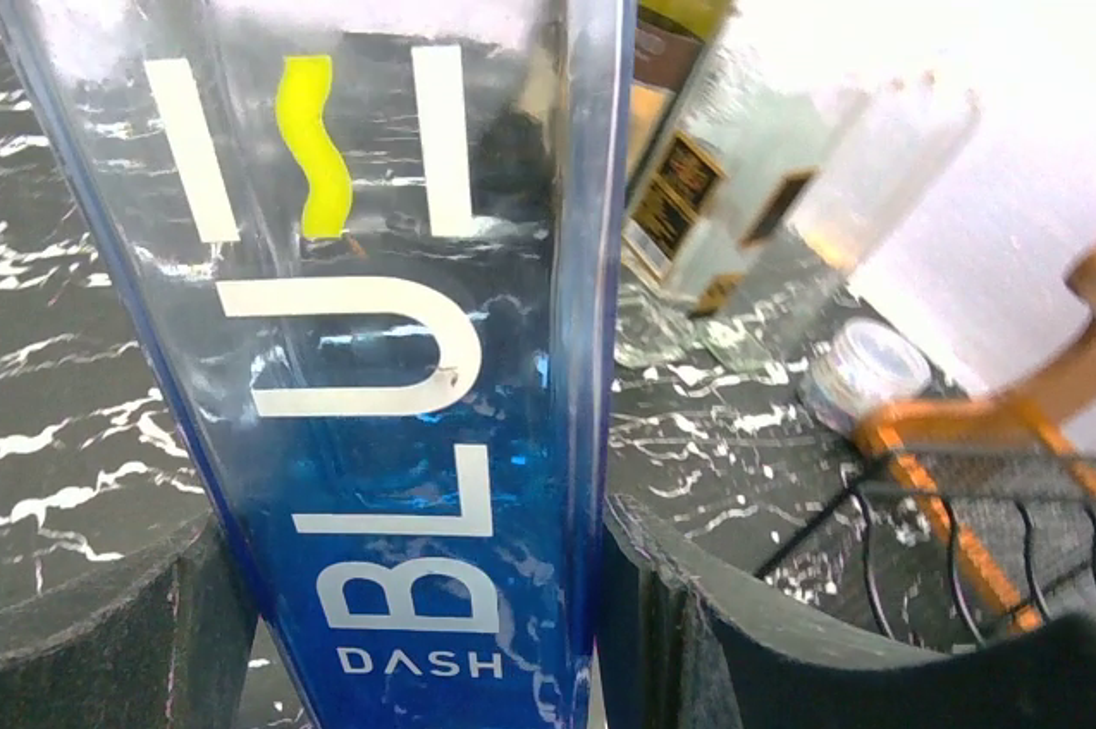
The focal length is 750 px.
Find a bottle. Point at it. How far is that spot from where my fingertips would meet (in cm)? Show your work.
Where the fingertips would meet: at (431, 509), depth ≈ 14.9 cm
Bottle: at (907, 136), depth ≈ 38.2 cm
Ahead = object depth - fingertip depth = 38.2 - 14.9 = 23.3 cm
Right of the fingertips ≈ 23.3 cm
Down from the fingertips ≈ -16.4 cm
Distance = √(ahead² + right² + down²) = √(23.3² + 23.3² + (-16.4)²) = 36.8 cm
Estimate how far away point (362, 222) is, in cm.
7.8
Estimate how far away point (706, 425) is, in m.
0.45
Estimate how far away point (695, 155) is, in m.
0.38
